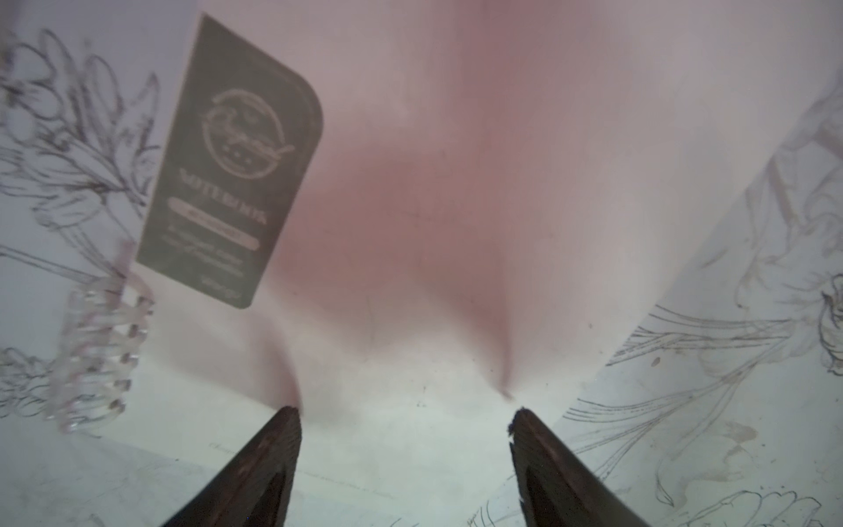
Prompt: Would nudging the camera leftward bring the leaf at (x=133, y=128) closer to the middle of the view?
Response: yes

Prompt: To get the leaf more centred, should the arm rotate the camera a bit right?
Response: no

